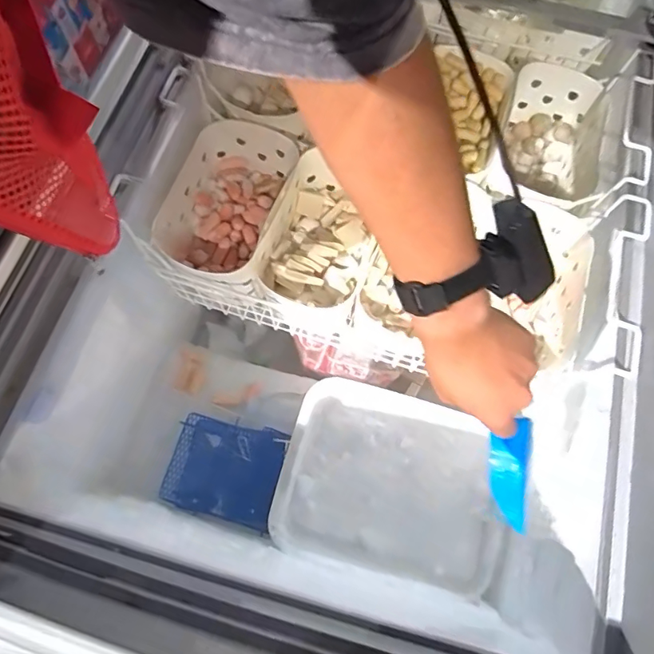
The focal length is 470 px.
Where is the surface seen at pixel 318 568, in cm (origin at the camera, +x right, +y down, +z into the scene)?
(-1.2, 34.6, 67.9)

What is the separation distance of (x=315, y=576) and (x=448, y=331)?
49.1 centimetres

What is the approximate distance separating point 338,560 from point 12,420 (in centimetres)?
47.2

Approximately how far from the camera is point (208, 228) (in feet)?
2.500

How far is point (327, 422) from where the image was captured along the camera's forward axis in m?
0.799

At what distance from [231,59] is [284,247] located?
0.498 metres

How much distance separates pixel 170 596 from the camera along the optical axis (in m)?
0.424

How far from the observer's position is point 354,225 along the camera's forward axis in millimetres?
750

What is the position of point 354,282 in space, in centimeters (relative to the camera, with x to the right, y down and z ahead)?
(4.4, -7.0, 73.8)

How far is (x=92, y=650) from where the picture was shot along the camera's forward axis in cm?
36.7

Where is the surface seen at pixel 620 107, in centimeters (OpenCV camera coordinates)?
(49.8, -37.2, 79.8)

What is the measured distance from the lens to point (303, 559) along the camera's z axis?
2.250 ft

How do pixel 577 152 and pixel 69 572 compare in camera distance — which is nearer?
pixel 69 572

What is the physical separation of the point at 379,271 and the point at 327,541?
426 millimetres

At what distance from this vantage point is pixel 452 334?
1.101ft

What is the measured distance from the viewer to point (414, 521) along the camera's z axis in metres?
0.786

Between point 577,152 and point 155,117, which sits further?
point 577,152

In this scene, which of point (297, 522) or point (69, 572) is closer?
point (69, 572)

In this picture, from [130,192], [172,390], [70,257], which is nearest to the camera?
[70,257]

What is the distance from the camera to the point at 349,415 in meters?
0.807

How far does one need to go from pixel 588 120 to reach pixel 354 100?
0.813m

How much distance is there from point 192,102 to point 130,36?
17.9 centimetres

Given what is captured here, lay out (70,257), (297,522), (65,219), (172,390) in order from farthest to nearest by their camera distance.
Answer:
(172,390)
(297,522)
(70,257)
(65,219)
